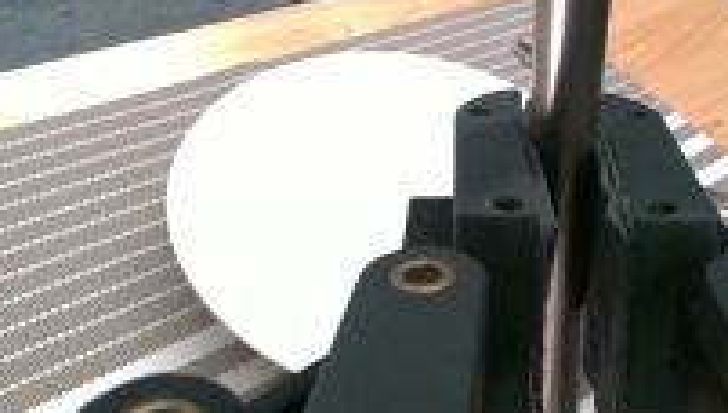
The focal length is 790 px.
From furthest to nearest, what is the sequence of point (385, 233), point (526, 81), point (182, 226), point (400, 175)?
1. point (526, 81)
2. point (400, 175)
3. point (385, 233)
4. point (182, 226)

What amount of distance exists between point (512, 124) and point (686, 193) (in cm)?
2.5

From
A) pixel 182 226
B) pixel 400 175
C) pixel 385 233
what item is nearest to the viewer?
pixel 182 226

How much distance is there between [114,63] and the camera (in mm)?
456

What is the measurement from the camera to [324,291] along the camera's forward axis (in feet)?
1.157

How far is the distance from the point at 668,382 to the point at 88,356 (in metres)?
0.284

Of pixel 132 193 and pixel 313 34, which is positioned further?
pixel 313 34

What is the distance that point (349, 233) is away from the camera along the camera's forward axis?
0.378 m

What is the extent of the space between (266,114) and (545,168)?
310mm

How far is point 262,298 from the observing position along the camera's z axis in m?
0.319

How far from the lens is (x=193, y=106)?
436 millimetres

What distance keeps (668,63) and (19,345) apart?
1.384 ft

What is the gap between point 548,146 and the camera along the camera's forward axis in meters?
0.093

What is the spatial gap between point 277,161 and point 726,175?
26.5cm

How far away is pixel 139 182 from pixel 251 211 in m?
0.067

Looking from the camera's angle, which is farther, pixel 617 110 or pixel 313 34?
pixel 313 34

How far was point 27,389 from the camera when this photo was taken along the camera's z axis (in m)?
0.319

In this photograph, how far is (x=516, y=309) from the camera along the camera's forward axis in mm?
82

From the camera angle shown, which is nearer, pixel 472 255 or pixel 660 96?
pixel 472 255

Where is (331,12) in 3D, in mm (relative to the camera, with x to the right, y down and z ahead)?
(-20, -126, 517)

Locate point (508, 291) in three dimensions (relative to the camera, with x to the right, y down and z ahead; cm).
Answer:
(1.5, 0.9, 8.2)

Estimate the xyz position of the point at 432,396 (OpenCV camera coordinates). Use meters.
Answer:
(0.005, 0.015, 0.061)

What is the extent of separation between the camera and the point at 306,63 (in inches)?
16.42
